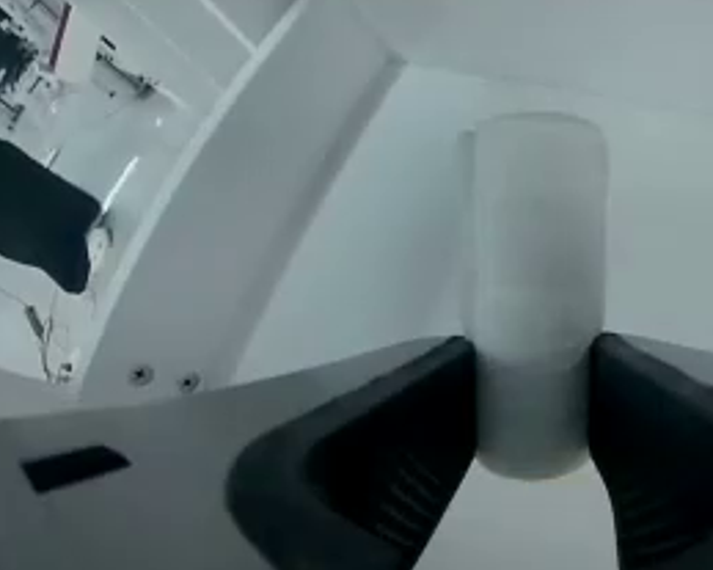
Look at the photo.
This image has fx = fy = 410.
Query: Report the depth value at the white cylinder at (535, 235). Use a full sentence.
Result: The camera sees the white cylinder at (535, 235) at a depth of 9 cm.
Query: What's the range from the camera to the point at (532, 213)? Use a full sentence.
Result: The depth at the point at (532, 213) is 9 cm.
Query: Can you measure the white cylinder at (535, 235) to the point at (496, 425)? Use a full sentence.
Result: The segment joining the white cylinder at (535, 235) and the point at (496, 425) has a length of 6 cm.
